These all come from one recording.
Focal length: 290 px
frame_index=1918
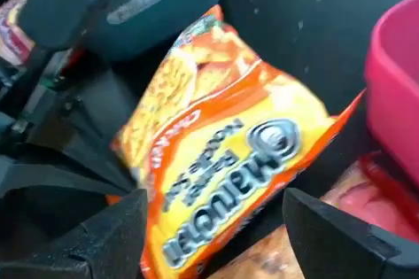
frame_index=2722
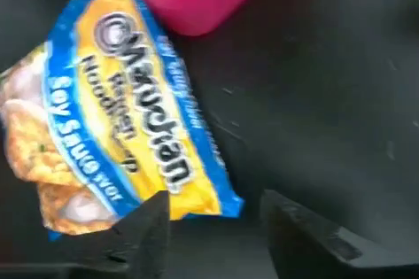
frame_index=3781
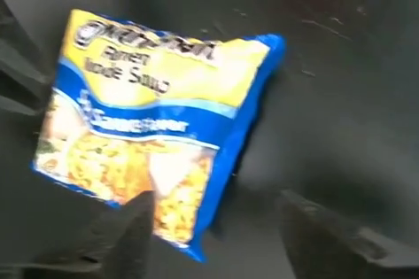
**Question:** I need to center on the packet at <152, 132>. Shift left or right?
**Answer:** left

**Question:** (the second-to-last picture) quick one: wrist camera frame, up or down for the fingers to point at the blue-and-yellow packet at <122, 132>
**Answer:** up

